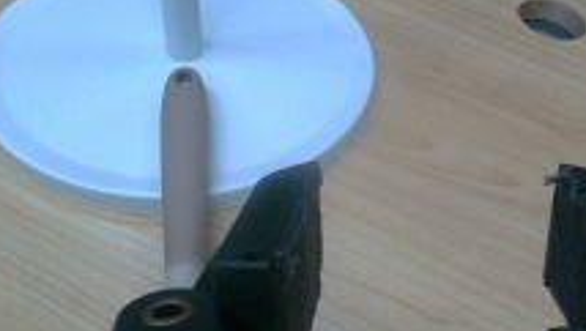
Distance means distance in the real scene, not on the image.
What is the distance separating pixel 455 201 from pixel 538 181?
5.0cm

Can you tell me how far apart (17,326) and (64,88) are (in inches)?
4.96

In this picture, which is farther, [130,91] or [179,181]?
[130,91]

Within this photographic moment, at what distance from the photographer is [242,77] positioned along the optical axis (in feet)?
1.084

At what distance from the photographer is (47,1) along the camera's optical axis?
365 mm

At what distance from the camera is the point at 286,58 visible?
1.123 feet

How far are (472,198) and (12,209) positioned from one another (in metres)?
0.213

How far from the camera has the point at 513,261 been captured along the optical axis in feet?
0.877

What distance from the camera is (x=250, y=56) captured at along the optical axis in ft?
1.127

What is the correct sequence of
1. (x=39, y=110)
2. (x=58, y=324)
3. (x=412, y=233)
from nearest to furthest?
(x=58, y=324), (x=412, y=233), (x=39, y=110)

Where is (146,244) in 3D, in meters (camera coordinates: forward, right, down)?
(0.270, -0.063, 0.035)

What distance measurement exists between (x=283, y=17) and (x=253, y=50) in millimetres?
37

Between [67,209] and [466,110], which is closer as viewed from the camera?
[67,209]

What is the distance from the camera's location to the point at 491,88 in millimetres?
349

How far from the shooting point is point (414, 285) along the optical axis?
0.846 feet

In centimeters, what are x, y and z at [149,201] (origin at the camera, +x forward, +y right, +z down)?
(27.4, -6.2, 1.6)

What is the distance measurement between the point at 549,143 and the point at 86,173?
0.785 ft

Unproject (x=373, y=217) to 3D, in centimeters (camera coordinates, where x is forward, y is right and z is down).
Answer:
(28.3, 3.9, 2.5)

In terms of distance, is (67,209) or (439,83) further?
(439,83)

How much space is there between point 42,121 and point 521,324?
241 millimetres

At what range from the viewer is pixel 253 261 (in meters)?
0.074

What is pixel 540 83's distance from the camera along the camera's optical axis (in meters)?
0.354

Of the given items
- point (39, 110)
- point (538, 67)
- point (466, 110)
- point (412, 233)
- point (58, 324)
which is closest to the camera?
point (58, 324)
